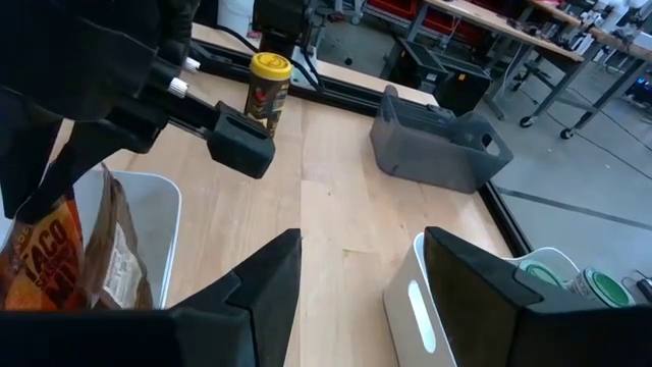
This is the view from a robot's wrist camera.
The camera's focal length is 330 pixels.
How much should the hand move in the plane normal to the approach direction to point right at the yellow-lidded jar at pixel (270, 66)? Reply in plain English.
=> 8.0 cm left and 4.9 cm up to line up with the yellow-lidded jar at pixel (270, 66).
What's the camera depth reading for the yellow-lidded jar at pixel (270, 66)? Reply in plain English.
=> About 38.3 cm.
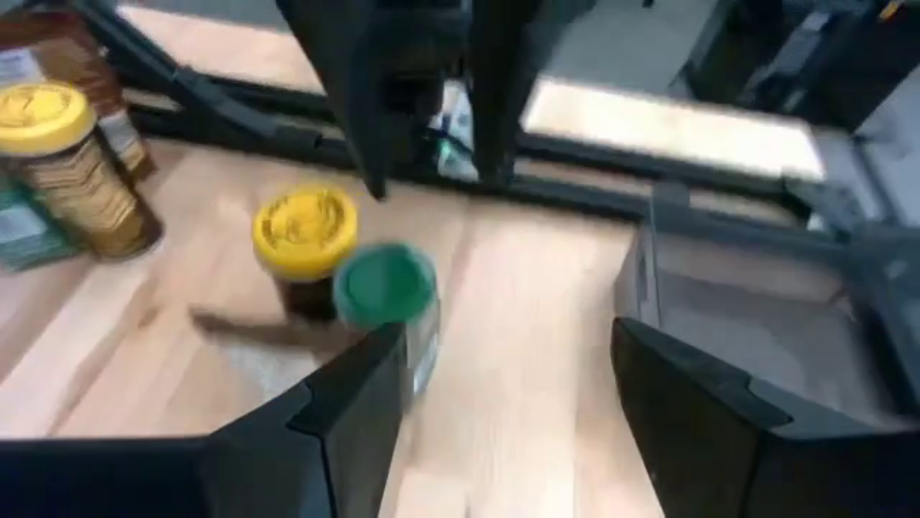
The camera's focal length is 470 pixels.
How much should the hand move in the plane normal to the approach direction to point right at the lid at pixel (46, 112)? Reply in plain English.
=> 22.7 cm left and 4.3 cm up to line up with the lid at pixel (46, 112).
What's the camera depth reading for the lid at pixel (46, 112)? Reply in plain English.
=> About 23.8 cm.
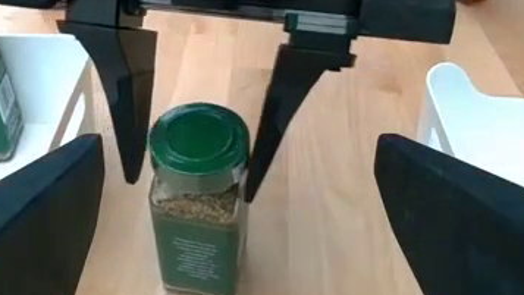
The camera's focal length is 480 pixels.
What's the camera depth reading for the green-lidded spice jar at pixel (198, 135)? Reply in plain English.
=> About 20.9 cm.
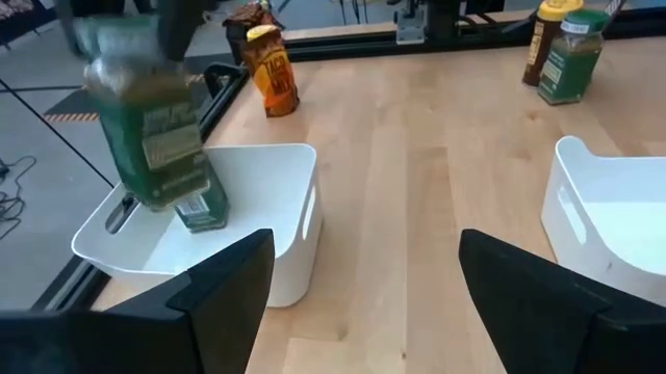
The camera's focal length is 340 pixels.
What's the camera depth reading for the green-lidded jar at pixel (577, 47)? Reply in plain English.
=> About 39.4 cm.
